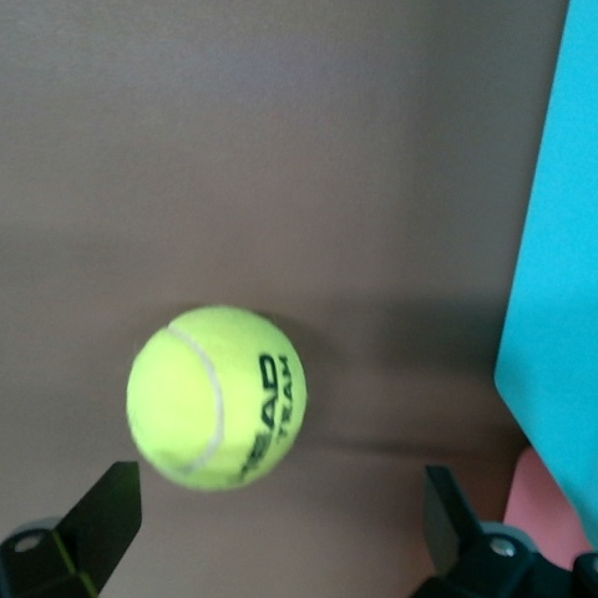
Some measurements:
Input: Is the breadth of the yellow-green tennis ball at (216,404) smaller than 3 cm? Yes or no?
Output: no
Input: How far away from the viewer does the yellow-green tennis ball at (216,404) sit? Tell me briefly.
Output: That's 15.3 cm.
